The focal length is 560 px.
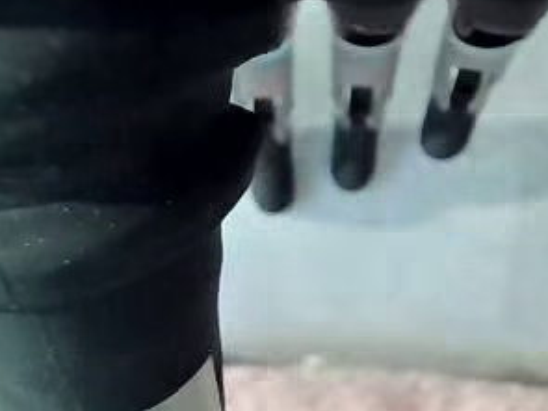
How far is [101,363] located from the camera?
2.51 inches

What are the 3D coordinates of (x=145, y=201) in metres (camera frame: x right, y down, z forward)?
(-0.013, 0.000, 0.058)

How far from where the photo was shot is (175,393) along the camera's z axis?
0.07 meters

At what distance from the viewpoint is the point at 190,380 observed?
7.4cm

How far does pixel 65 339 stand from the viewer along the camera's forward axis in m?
0.06

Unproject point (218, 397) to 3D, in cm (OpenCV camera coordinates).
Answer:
(-0.8, 2.8, 8.2)

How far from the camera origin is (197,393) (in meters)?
0.08

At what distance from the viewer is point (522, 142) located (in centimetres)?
17.5

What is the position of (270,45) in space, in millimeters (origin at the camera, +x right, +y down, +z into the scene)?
(0, -18, 66)

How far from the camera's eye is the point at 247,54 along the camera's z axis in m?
0.06

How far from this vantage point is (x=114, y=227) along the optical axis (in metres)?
0.06

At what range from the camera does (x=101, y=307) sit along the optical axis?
0.06 meters
